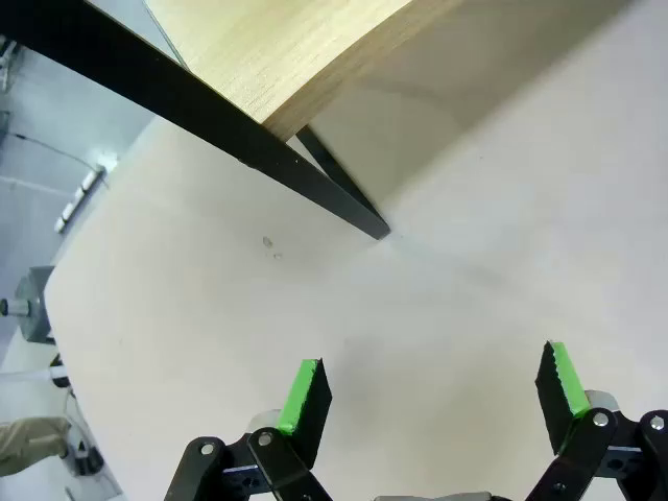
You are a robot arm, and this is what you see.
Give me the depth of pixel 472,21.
0.276 m
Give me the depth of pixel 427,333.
0.233 m
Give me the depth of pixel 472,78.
0.264 m
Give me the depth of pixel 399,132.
0.258 m
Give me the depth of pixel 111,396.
0.230 m
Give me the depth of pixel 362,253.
0.244 m
